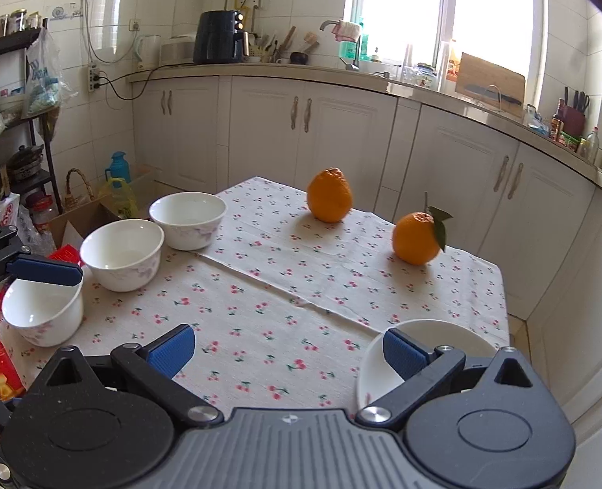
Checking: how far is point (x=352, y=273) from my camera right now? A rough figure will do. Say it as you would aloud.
Forty centimetres.
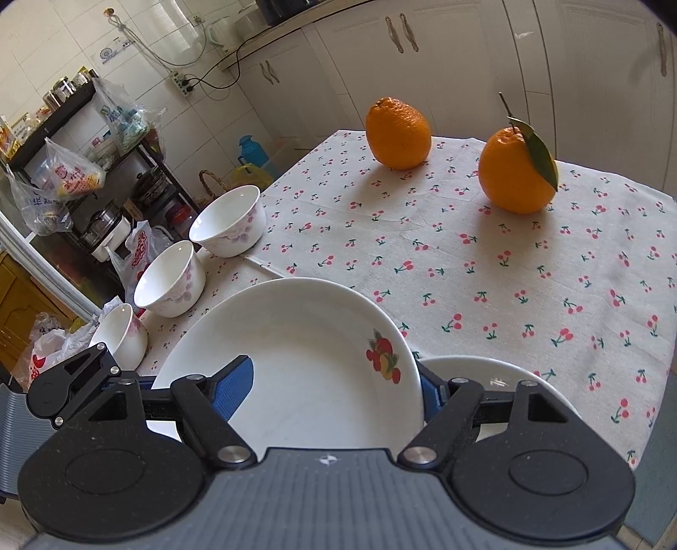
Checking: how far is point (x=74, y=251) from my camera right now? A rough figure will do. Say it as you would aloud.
One hundred fourteen centimetres.
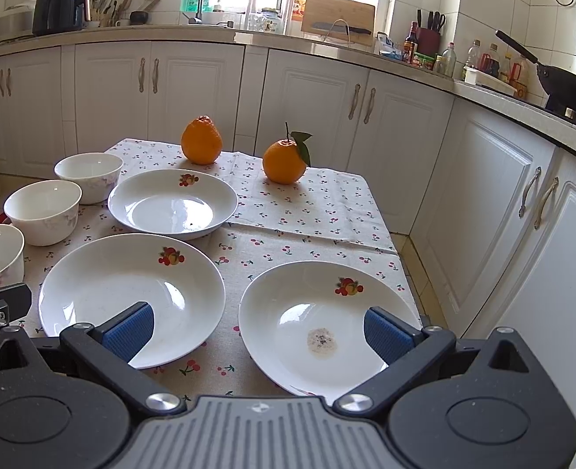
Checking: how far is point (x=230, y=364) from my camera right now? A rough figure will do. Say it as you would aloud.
Twenty-seven centimetres.
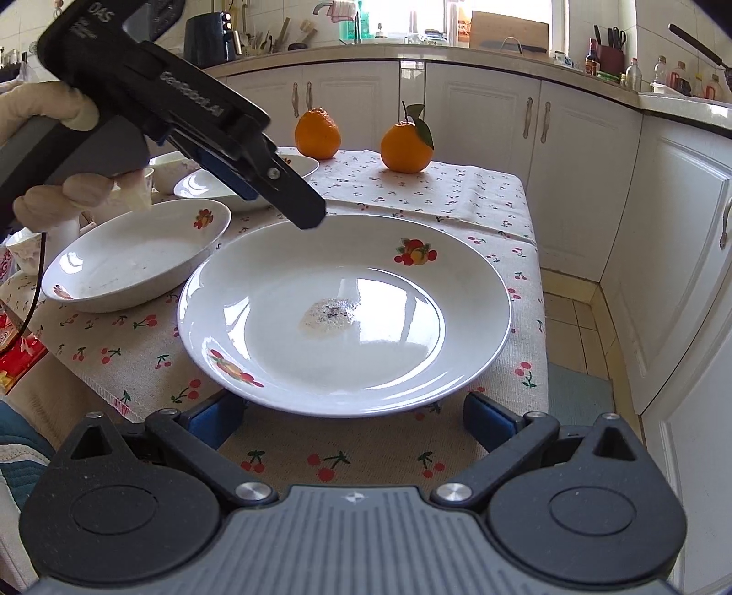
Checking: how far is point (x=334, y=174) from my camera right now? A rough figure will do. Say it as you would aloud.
Forty-seven centimetres.
